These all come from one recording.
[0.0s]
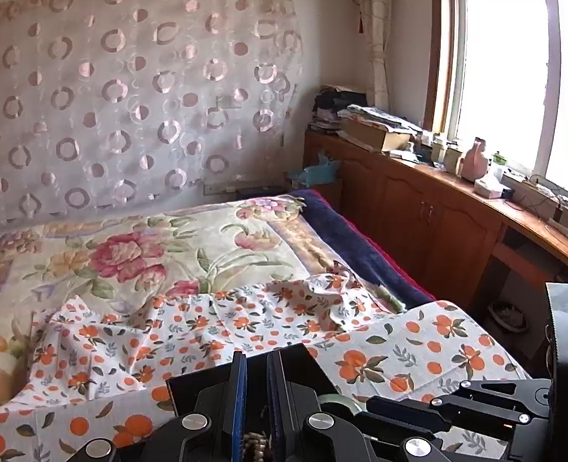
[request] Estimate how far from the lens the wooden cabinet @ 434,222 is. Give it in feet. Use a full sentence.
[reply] The range from the camera to the wooden cabinet @ 434,222 is 4.6 ft.
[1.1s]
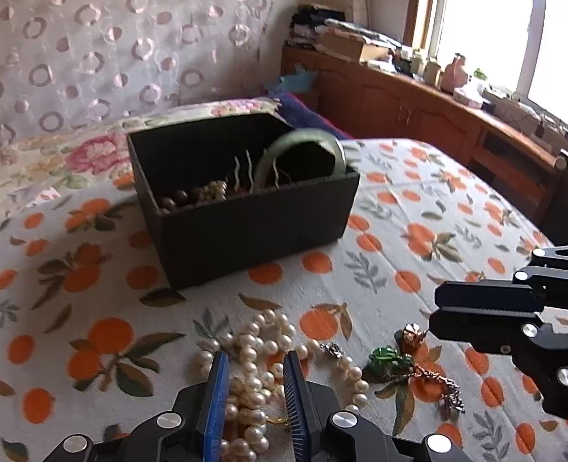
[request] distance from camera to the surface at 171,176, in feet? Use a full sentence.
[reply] From the lens, the surface at 171,176 is about 0.8 ft away.
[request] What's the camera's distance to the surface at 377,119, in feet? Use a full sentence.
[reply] From the lens, the surface at 377,119 is about 5.1 ft away.
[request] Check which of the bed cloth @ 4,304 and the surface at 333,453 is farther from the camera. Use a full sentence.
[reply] Out of the bed cloth @ 4,304 and the surface at 333,453, the one further from the camera is the bed cloth @ 4,304.
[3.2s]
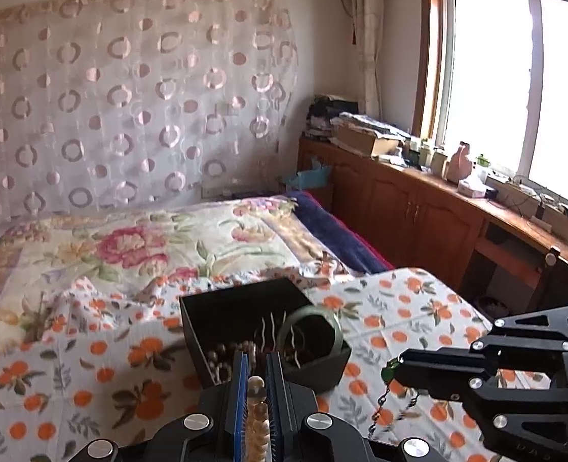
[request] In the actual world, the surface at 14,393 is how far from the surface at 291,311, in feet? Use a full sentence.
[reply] The Euclidean distance from the surface at 14,393 to the surface at 291,311 measures 1.1 ft.
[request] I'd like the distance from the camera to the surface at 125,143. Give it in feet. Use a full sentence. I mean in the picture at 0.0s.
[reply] The photo places the surface at 125,143 at a depth of 5.5 ft.
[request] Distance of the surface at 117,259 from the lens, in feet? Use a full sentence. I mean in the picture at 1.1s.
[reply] Measured from the camera, the surface at 117,259 is 0.6 ft away.
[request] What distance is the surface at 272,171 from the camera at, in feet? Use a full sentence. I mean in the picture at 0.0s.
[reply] The surface at 272,171 has a depth from the camera of 7.3 ft.
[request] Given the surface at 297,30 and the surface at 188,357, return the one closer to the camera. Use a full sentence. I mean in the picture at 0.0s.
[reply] Looking at the surface at 297,30 and the surface at 188,357, the camera sits closer to the surface at 188,357.
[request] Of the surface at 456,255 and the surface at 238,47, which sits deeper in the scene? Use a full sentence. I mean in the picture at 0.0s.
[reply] Ranking the surface at 456,255 and the surface at 238,47 by depth, the farther comes out as the surface at 238,47.
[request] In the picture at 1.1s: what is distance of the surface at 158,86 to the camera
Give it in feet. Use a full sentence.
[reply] The distance from the camera to the surface at 158,86 is 5.8 ft.
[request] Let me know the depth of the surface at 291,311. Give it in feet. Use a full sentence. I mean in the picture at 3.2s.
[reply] Measured from the camera, the surface at 291,311 is 1.1 ft away.
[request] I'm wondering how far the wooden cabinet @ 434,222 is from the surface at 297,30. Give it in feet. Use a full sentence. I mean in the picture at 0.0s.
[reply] The direct distance between the surface at 297,30 and the wooden cabinet @ 434,222 works out to 5.1 ft.
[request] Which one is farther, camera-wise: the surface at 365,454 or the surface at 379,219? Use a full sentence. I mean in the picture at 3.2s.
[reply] Of the surface at 365,454 and the surface at 379,219, the more distant from the viewpoint is the surface at 379,219.
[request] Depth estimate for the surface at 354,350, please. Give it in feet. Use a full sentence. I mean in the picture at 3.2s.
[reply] From the lens, the surface at 354,350 is about 1.1 ft away.
